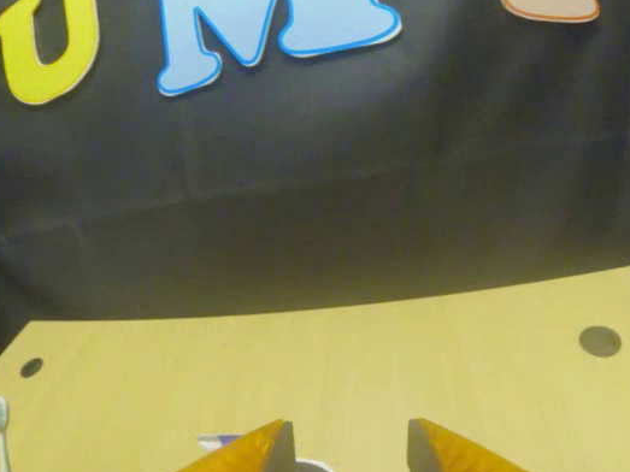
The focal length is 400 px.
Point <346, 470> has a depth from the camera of 267 mm.
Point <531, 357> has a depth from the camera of 352 mm.
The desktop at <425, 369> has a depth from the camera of 372 mm.
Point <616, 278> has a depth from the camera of 433 mm.
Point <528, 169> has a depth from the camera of 441 mm.
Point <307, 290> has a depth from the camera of 549 mm.
